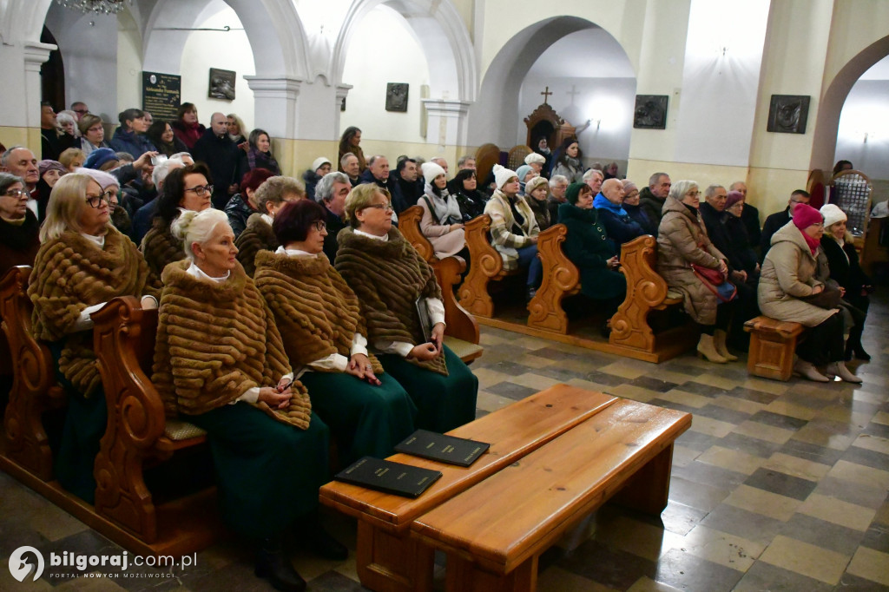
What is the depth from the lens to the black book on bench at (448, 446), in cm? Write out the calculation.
Edges: (403, 439), (482, 456)
Physical size across the view ≈ 28.1 cm
Size in the image = √((482 − 403)² + (456 − 439)²) = 81 px
Focal length ≈ 790 px
Depth = focal length × physical size ÷ size in the image = 790 × 28.1 ÷ 81 = 274.1 cm
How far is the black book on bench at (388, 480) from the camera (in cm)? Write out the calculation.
Edges: (334, 479), (442, 474)
Physical size across the view ≈ 34.3 cm
Size in the image = √((442 − 334)² + (479 − 474)²) = 108 px
Depth = focal length × physical size ÷ size in the image = 790 × 34.3 ÷ 108 = 250.9 cm
